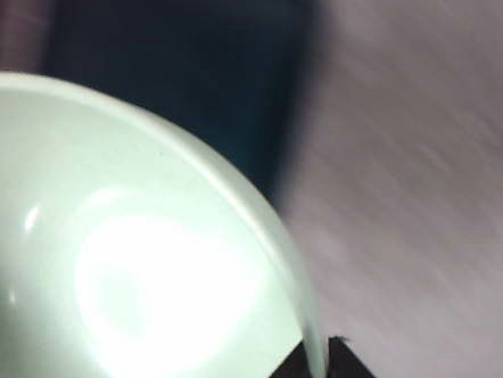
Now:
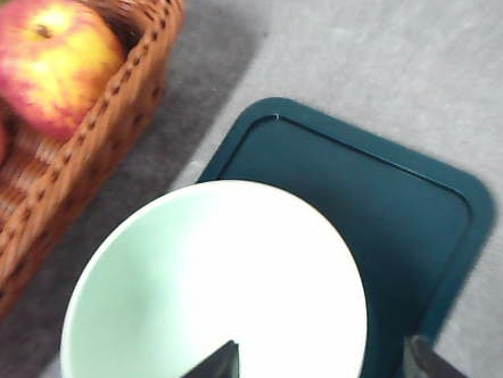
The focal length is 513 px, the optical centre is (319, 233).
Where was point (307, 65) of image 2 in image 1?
out of view
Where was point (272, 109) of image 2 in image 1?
out of view
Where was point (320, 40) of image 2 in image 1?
out of view
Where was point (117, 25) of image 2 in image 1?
out of view
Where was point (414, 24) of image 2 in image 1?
out of view
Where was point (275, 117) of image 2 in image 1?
out of view
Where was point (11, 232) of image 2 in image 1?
out of view
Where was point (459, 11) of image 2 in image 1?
out of view
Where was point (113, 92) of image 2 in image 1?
out of view
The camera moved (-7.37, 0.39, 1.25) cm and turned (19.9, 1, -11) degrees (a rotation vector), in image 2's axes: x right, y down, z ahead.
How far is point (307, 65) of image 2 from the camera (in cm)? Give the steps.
In image 1: out of view, so can't triangulate
Depth ≈ 32.8 cm
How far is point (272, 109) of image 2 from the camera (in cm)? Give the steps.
In image 1: out of view, so can't triangulate
Depth ≈ 31.5 cm
